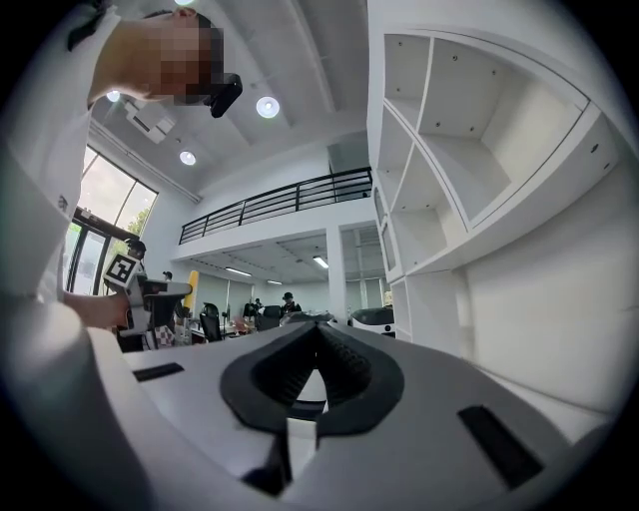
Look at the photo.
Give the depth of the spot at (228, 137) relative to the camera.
Roughly 358.2 centimeters from the viewpoint.
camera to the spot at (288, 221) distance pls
It's about 266.7 centimeters away.
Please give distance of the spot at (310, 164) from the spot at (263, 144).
My estimate is 198.9 centimeters.
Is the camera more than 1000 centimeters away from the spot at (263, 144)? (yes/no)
no
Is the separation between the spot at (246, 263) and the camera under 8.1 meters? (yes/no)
yes
